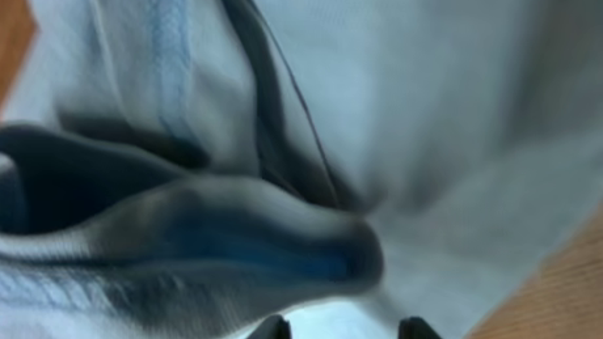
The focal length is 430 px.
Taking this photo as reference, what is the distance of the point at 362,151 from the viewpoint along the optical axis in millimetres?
111

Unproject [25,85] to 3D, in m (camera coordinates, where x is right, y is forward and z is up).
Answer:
(-0.090, 0.148, 0.027)

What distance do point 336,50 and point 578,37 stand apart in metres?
0.050

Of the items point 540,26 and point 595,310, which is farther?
point 595,310

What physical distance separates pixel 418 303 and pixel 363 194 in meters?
0.043

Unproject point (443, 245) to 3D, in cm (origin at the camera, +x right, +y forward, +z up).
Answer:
(4.0, 11.6, -2.1)

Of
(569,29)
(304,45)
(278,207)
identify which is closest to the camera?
(569,29)

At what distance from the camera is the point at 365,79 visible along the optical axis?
0.100m

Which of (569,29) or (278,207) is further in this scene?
(278,207)

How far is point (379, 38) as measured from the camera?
0.093 meters

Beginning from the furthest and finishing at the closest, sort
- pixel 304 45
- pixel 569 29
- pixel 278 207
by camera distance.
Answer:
pixel 278 207, pixel 304 45, pixel 569 29

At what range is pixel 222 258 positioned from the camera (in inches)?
4.71

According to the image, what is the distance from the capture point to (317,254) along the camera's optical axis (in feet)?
0.400

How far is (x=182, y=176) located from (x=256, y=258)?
1.29 inches

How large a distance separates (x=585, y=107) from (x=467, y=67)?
0.085 ft

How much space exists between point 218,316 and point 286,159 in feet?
0.153

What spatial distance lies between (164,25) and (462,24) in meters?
0.073

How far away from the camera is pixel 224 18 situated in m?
0.105

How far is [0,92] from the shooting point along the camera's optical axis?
15.6 centimetres

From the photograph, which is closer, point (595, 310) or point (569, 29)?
point (569, 29)

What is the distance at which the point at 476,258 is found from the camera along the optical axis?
0.373 ft

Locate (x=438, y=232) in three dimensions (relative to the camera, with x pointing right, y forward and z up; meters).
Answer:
(0.038, 0.114, -0.017)

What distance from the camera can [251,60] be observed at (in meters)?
0.110
